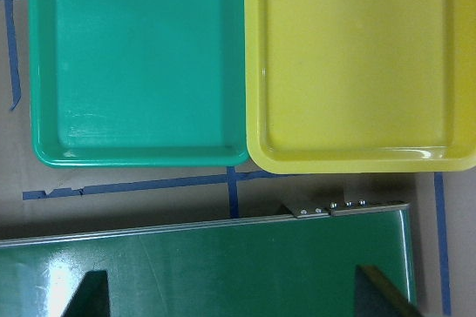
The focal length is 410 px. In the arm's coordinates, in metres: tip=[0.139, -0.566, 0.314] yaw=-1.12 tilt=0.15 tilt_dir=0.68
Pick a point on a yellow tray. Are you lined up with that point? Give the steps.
Yellow tray: at (360, 9)
Going straight down, the gripper lands at: (220, 190)
Gap right in the image ≈ 0.165 m
Gap up in the image ≈ 0.202 m
Image right, in the arm's axes = (cos(yaw), sin(yaw)) = (cos(-1.12), sin(-1.12)) = (0.436, -0.900)
Image up, in the arm's axes = (-sin(yaw), cos(yaw)) = (0.900, 0.436)
Move = gap right × image right + gap up × image up = 0.165 × (0.436, -0.900) + 0.202 × (0.900, 0.436) = (0.254, -0.060) m
Goal = tip + move = (0.139, -0.566) + (0.254, -0.060) = (0.393, -0.626) m
Distance to move = √(0.254² + (-0.060)²) = 0.261 m
Lined up (within 0.02 m)? 0.261 ≥ 0.02, so no
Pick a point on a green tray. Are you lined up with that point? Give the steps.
Green tray: at (136, 2)
Going straight down, the gripper lands at: (220, 190)
Gap right in the image ≈ -0.091 m
Gap up in the image ≈ 0.221 m
Image right, in the arm's axes = (cos(yaw), sin(yaw)) = (cos(-1.12), sin(-1.12)) = (0.436, -0.900)
Image up, in the arm's axes = (-sin(yaw), cos(yaw)) = (0.900, 0.436)
Move = gap right × image right + gap up × image up = -0.091 × (0.436, -0.900) + 0.221 × (0.900, 0.436) = (0.159, 0.178) m
Goal = tip + move = (0.139, -0.566) + (0.159, 0.178) = (0.298, -0.388) m
Distance to move = √(0.159² + 0.178²) = 0.239 m
Lined up (within 0.02 m)? 0.239 ≥ 0.02, so no
